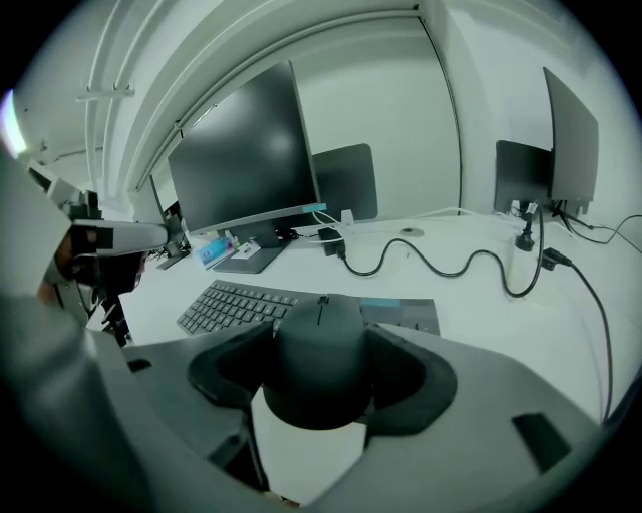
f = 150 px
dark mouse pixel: x=321, y=357
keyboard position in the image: x=236, y=303
